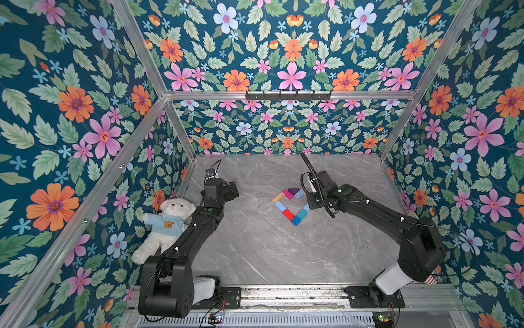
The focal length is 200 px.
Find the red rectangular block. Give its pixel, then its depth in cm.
(288, 214), 98.5 cm
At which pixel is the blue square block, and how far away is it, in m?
(296, 220), 0.948 m
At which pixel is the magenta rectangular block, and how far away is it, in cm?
(287, 193), 103.8 cm
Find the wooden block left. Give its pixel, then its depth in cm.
(281, 195), 102.9 cm
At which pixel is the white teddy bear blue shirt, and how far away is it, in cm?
(165, 225), 84.9 cm
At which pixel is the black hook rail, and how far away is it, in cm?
(250, 94), 93.2 cm
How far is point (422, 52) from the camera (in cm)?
82.4
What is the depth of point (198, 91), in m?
0.946
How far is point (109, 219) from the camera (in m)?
0.681
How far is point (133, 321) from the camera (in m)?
0.713
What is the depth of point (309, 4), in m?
0.695
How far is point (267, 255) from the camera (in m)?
0.859
